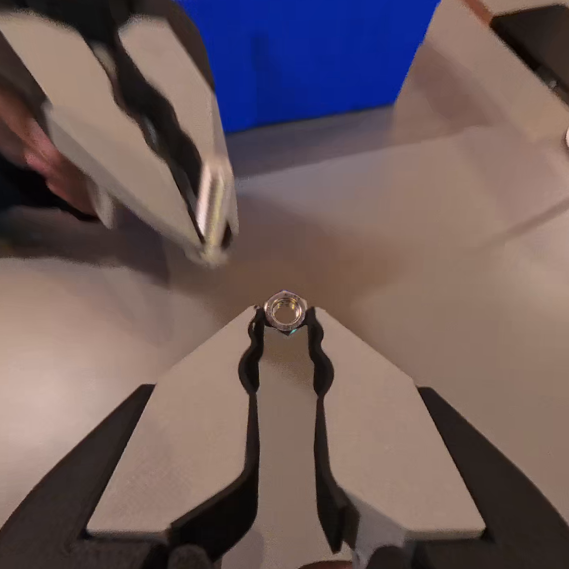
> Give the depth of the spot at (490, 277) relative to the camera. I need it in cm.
28 centimeters
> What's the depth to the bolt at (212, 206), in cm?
14 centimeters
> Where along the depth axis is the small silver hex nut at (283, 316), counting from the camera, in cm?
15 centimeters
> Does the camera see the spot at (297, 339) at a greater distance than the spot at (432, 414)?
yes
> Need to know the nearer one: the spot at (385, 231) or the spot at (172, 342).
the spot at (172, 342)
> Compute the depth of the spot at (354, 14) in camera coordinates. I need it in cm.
30 centimeters
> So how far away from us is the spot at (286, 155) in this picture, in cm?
35 centimeters
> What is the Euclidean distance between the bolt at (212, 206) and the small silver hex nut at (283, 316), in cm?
5 centimeters
